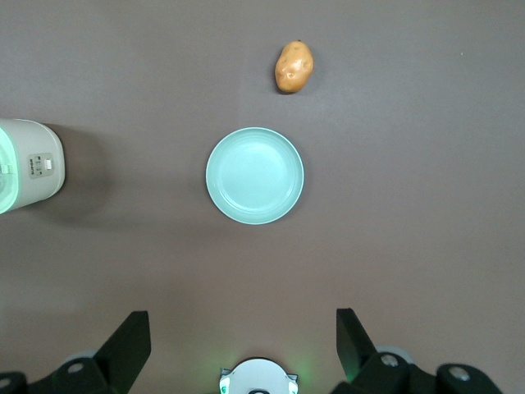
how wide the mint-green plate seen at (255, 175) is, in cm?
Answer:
20 centimeters
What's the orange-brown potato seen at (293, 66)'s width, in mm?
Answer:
66 millimeters
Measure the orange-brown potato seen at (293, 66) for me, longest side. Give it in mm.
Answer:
93 millimeters
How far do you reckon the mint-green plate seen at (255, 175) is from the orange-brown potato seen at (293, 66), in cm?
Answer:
22 centimeters
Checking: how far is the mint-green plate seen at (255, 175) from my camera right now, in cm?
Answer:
65 centimeters
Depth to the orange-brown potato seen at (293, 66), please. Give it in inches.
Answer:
22 inches
